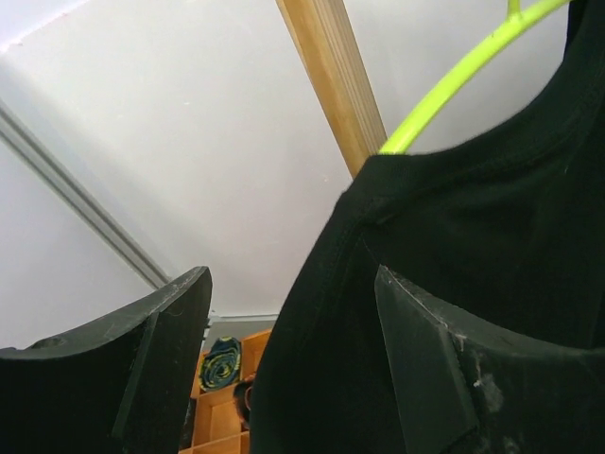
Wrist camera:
- the black t-shirt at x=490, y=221 lateral position vs fingertips (millimetres): 99 to the right
- fingertips → the wooden rod (millimetres): 124
- the black t-shirt along-axis offset from the fingertips (millimetres): 41
